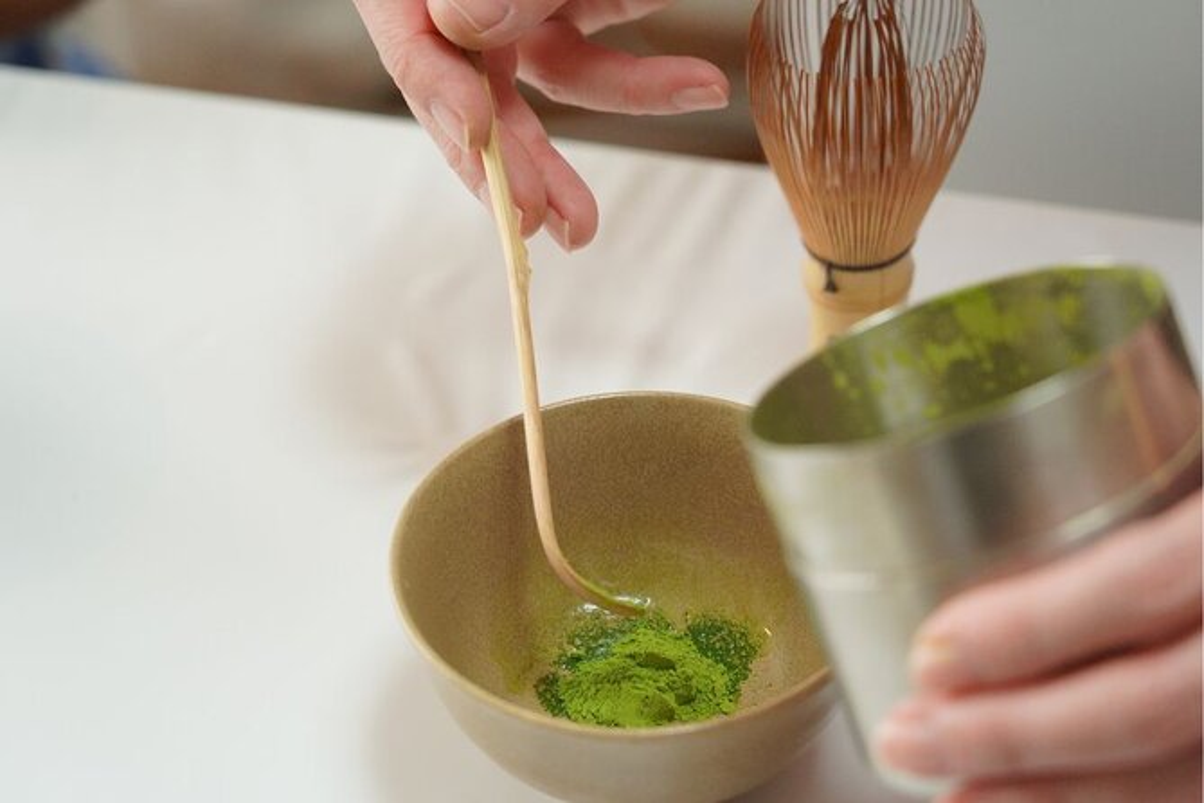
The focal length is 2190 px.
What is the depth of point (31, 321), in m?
0.74
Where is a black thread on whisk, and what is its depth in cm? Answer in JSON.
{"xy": [852, 267], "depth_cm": 65.9}
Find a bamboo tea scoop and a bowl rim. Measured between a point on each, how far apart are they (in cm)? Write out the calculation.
Bamboo tea scoop: pixel (530, 373), depth ≈ 59.4 cm
Bowl rim: pixel (537, 715), depth ≈ 50.4 cm
Offset in the image plane ≈ 8.0 cm
Depth offset = 59.4 − 50.4 = 9.0 cm
Straight-line distance = √(offset in the image plane² + depth offset²) = √(8.0² + 9.0²) = 12.0 cm
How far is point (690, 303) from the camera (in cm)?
74.1
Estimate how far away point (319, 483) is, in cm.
67.1
